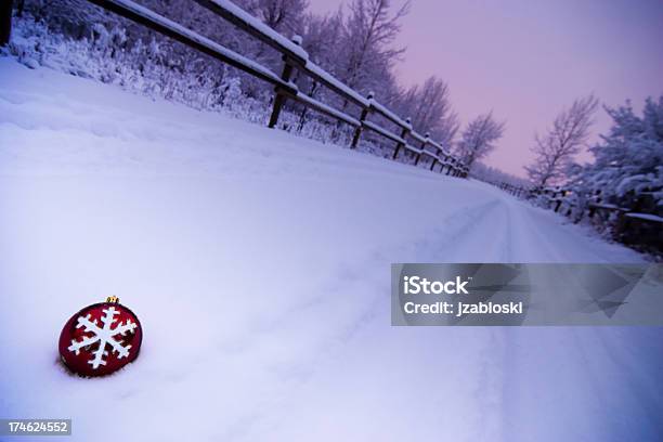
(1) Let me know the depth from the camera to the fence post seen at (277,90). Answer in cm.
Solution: 448.7 centimetres from the camera.
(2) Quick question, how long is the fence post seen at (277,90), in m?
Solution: It's about 1.232 metres long.
